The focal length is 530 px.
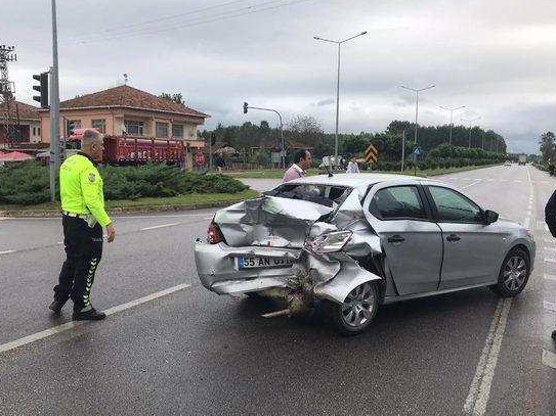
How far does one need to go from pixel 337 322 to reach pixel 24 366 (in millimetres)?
2741

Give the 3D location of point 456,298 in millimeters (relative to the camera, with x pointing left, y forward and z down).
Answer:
(-2220, 6580, 1137)

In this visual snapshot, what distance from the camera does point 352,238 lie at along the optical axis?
4.98 metres

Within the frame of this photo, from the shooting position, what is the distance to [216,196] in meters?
22.3

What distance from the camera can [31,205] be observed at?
1718 cm

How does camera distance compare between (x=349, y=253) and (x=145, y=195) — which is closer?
(x=349, y=253)

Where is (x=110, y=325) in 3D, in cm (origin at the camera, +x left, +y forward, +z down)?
(170, 531, 119)

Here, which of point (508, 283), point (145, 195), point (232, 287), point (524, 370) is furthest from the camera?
point (145, 195)

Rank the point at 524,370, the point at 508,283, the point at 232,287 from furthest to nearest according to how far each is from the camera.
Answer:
the point at 508,283 > the point at 232,287 > the point at 524,370

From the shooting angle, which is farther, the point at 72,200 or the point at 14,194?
the point at 14,194

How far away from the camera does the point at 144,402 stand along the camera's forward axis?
3.67 metres

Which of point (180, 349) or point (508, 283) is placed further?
point (508, 283)

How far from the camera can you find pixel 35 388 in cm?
383

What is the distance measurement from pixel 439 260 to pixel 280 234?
179cm

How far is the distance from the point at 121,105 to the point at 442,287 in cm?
4923

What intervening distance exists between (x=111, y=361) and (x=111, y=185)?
1622cm

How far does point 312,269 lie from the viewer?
4997 mm

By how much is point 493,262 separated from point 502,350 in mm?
1696

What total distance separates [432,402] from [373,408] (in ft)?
1.50

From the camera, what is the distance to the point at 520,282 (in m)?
6.79

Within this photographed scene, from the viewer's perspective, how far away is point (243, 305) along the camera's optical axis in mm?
6107

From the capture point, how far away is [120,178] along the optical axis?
66.9 ft

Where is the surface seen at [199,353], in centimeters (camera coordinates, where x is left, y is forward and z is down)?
(69, 460, 128)
